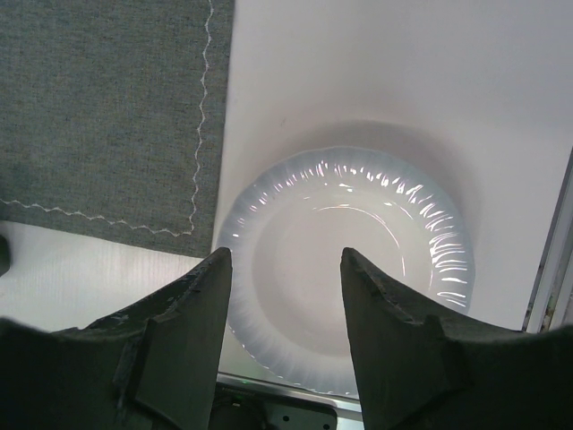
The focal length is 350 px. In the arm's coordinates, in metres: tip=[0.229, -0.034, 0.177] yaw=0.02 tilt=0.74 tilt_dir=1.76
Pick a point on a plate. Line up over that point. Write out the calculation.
Plate: at (325, 201)
Spot straight below the gripper: (311, 205)
Gap right in the picture ≈ 0.012 m
Gap up in the picture ≈ 0.005 m
Picture right, in the arm's axes = (cos(yaw), sin(yaw)) = (cos(0.02), sin(0.02)) = (1.000, 0.020)
Picture up, in the arm's axes = (-sin(yaw), cos(yaw)) = (-0.020, 1.000)
Move = gap right × picture right + gap up × picture up = 0.012 × (1.000, 0.020) + 0.005 × (-0.020, 1.000) = (0.012, 0.005) m
Goal = tip + move = (0.229, -0.034) + (0.012, 0.005) = (0.241, -0.029) m
Length of the move = √(0.012² + 0.005²) = 0.013 m
Lined up before the move (within 0.02 m)? 0.013 < 0.02, so yes
